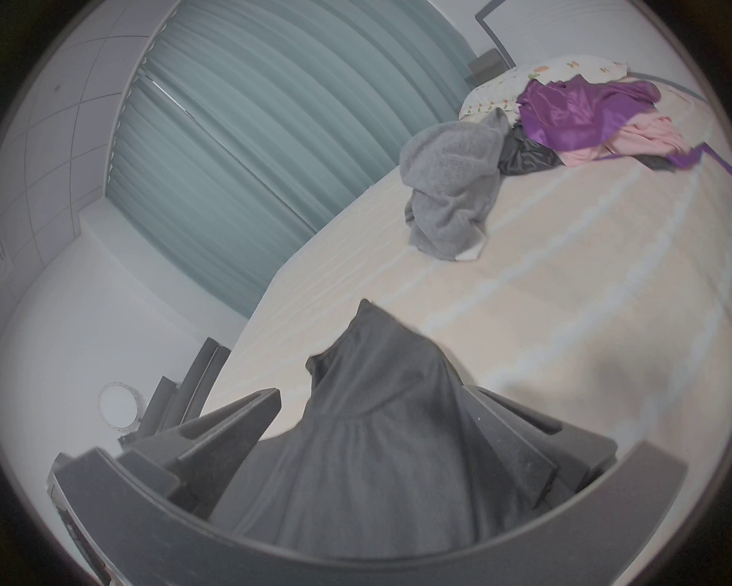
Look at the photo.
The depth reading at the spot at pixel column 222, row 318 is 213.4 centimetres.
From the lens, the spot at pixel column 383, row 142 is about 108.8 centimetres away.
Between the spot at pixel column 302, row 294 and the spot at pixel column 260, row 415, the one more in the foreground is the spot at pixel column 260, row 415.
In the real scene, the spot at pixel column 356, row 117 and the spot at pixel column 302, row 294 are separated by 120.2 centimetres, point to point.
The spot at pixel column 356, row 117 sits 99.1 centimetres from the camera.
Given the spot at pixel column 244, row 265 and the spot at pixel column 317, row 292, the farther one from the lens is the spot at pixel column 244, row 265.
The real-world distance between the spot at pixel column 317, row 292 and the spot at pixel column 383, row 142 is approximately 117.0 centimetres.
